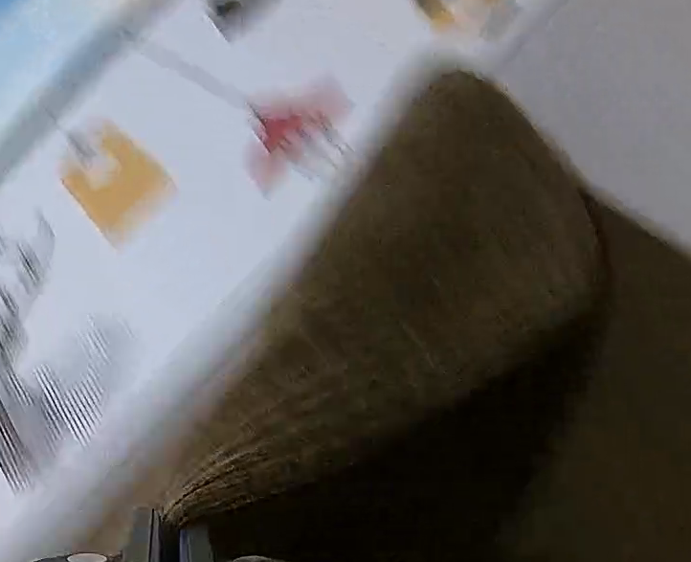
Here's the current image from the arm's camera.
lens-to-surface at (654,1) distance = 35.2 cm.
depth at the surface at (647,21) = 34.7 cm.
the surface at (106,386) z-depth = 38.6 cm.
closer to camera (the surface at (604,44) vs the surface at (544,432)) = The surface at (544,432).
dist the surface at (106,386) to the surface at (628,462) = 28.4 cm.
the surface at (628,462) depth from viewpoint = 21.8 cm.
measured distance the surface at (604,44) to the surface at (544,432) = 22.6 cm.
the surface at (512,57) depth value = 37.6 cm.
